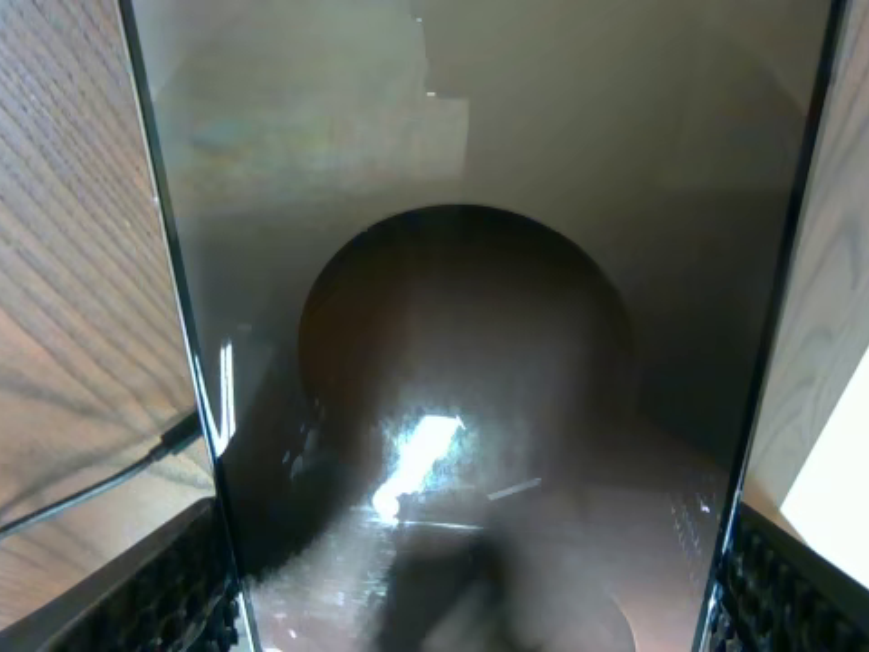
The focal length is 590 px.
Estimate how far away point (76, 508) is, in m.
0.289
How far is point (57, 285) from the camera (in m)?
0.205
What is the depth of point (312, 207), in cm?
7.2
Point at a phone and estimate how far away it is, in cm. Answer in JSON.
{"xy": [477, 183], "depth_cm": 7.1}
